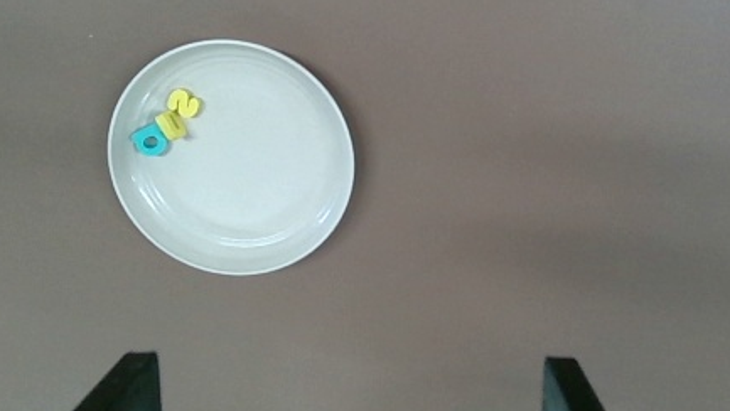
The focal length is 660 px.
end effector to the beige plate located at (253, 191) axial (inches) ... 15.4
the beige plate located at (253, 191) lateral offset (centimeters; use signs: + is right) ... -11.0
